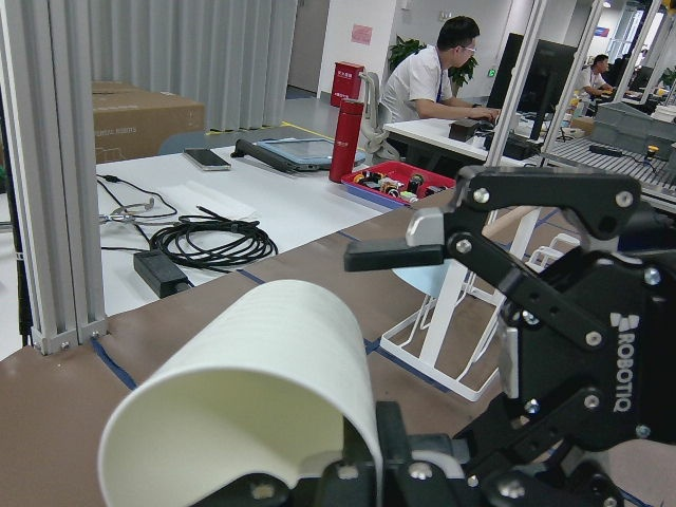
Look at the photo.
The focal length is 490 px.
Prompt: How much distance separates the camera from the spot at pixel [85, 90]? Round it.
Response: 41 cm

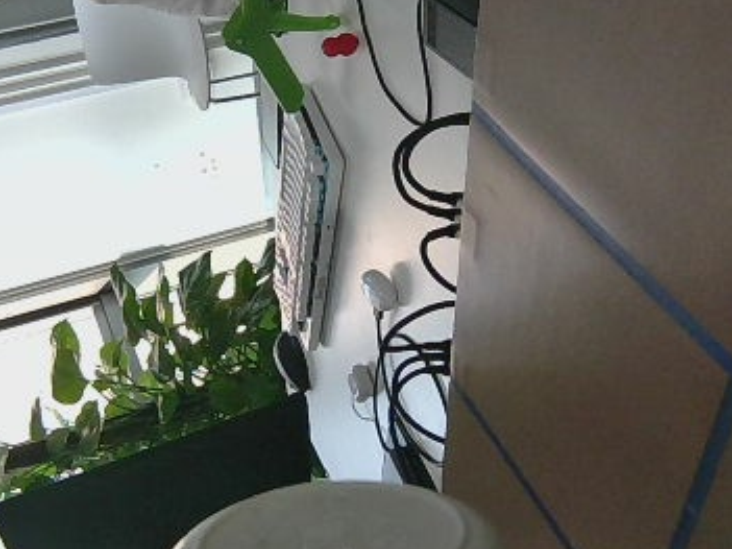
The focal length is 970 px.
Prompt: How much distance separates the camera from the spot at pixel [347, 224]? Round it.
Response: 114 cm

